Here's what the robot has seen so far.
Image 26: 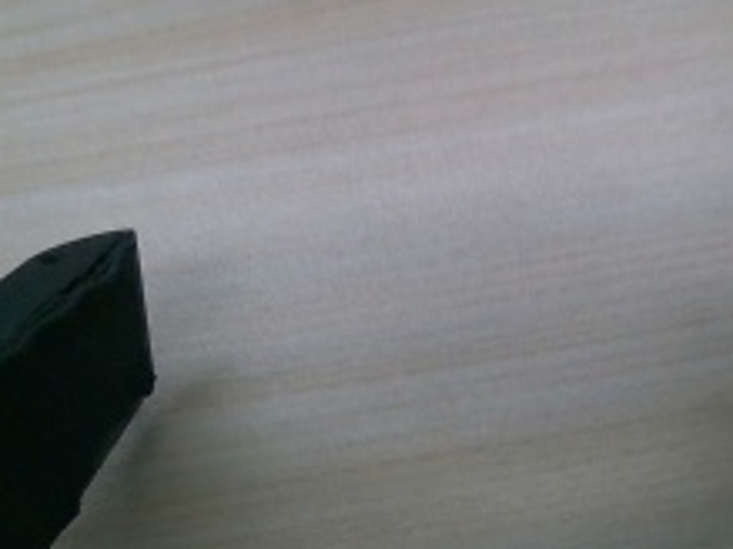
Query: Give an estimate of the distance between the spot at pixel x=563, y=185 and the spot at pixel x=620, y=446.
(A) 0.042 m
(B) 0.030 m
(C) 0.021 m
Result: A
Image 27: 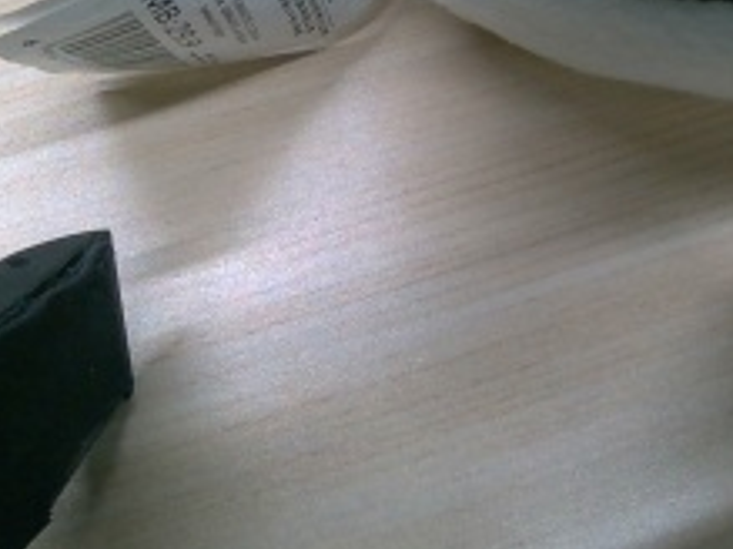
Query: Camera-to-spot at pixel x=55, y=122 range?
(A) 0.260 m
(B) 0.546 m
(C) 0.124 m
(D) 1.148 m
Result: C
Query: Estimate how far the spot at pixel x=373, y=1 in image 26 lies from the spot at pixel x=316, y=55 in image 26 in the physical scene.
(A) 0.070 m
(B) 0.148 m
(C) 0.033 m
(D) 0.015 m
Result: D
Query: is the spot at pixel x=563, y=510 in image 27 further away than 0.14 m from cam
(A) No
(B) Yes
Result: A
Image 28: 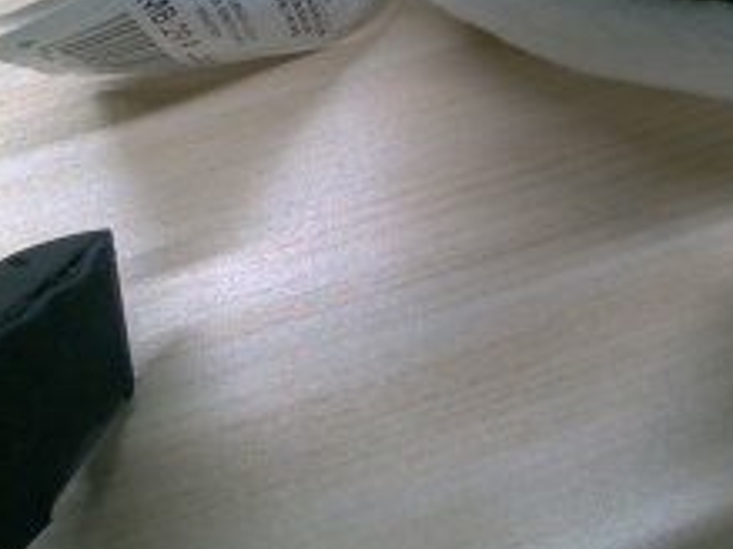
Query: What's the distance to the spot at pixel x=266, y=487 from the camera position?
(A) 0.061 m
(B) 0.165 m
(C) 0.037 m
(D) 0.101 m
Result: D
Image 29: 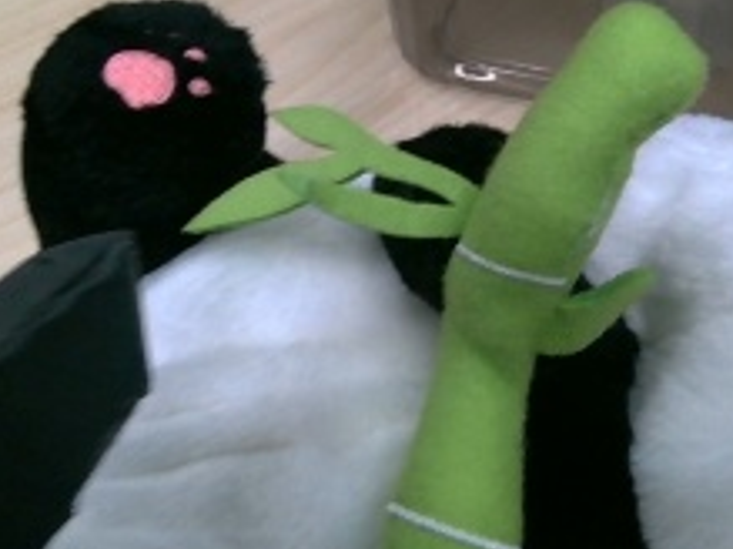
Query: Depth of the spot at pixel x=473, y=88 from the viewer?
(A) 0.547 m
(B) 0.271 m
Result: B
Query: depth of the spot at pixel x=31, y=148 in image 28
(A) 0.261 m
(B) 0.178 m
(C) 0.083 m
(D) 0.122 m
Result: D
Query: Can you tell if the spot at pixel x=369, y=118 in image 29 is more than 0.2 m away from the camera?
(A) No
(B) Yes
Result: B
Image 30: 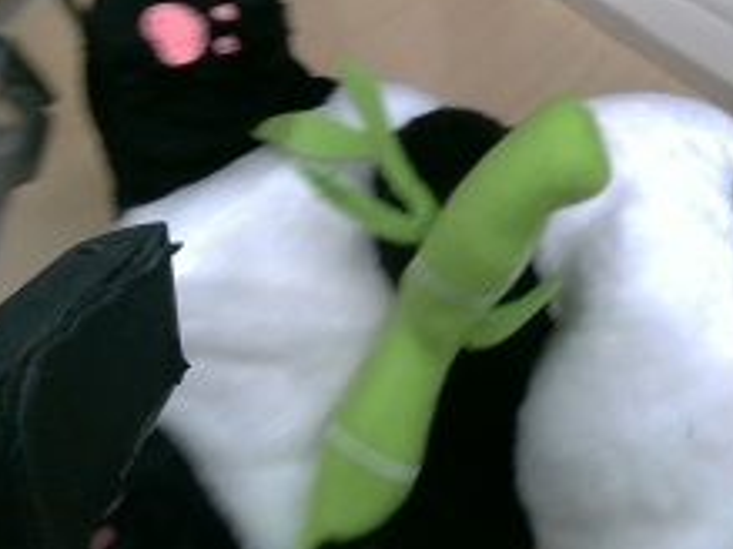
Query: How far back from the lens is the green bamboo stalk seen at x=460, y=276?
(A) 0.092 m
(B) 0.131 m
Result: B
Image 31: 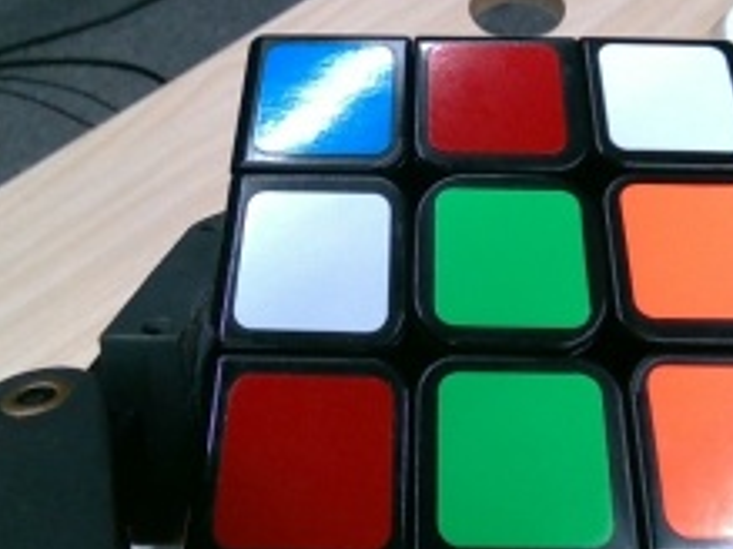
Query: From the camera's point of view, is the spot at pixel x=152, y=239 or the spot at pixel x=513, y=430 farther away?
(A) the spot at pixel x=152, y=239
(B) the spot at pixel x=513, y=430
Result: A
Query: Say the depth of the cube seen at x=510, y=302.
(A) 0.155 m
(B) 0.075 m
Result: B
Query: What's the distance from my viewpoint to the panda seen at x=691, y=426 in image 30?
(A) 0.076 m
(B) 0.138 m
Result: B
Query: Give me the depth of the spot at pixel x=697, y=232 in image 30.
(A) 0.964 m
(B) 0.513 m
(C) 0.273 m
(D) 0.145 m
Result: D
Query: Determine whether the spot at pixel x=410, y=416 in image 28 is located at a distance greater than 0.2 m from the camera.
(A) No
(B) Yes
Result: A
